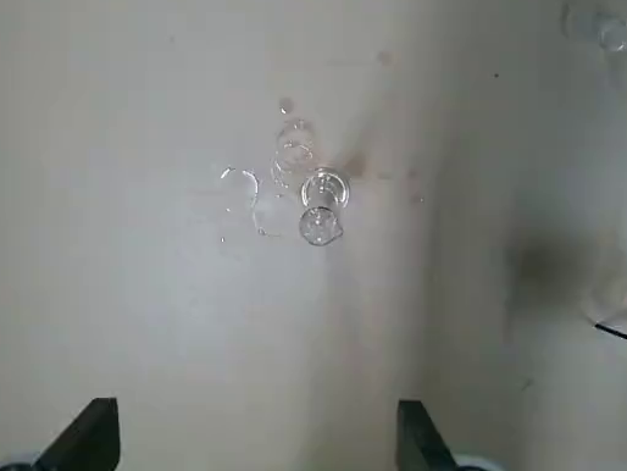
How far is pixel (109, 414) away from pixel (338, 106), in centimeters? 49.2 centimeters
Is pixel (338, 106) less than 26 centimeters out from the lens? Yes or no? no
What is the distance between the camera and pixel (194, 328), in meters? 0.630 meters
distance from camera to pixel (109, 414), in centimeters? 12.8 centimeters
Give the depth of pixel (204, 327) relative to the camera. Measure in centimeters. 62.9 centimeters
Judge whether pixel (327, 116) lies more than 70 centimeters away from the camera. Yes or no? no
